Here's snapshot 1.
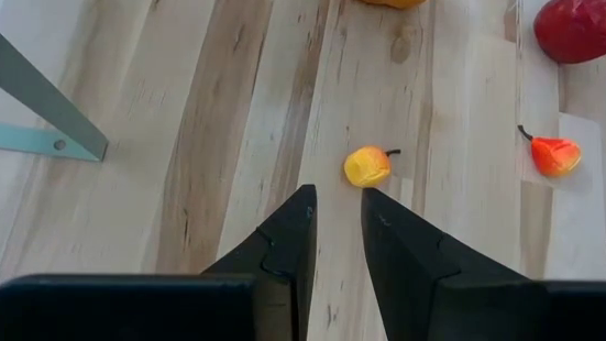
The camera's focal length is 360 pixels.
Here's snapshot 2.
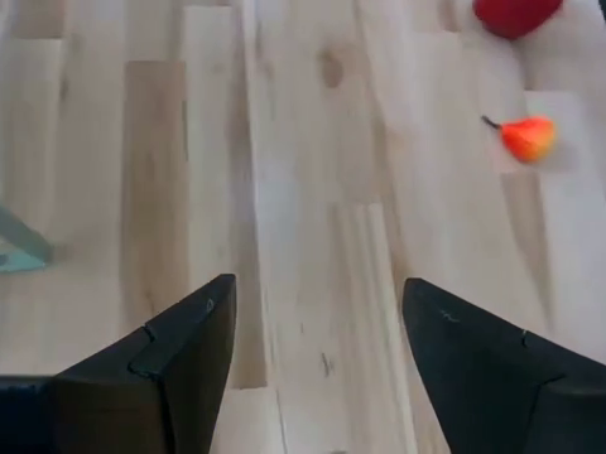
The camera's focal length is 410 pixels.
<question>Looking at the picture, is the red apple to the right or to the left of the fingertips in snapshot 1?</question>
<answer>Right.</answer>
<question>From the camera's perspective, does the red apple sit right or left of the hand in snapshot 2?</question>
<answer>Right.</answer>
